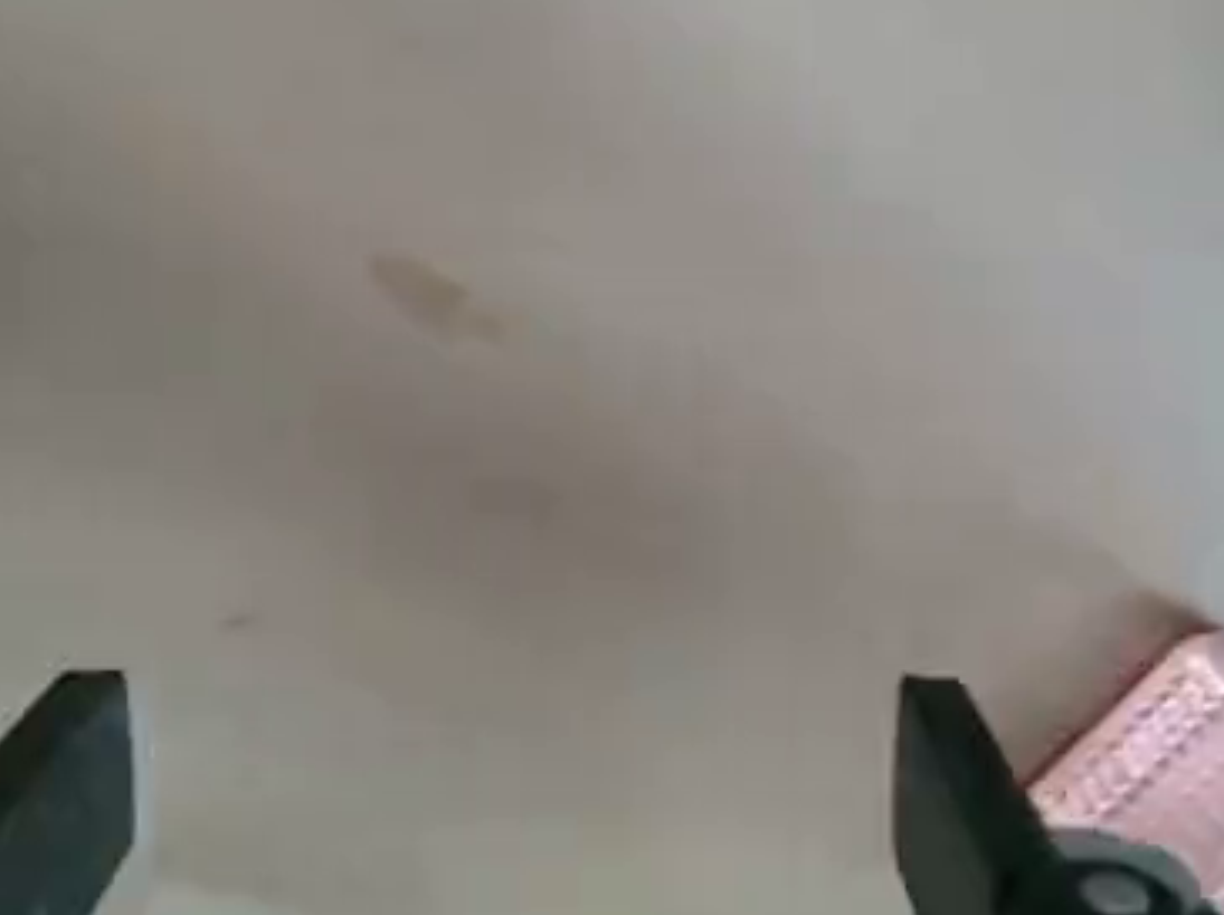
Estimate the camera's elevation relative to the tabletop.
It's 52.2 cm up.
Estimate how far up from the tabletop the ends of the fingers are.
The drop is 41.3 cm.
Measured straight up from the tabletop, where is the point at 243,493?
Its height is 0.0 cm.
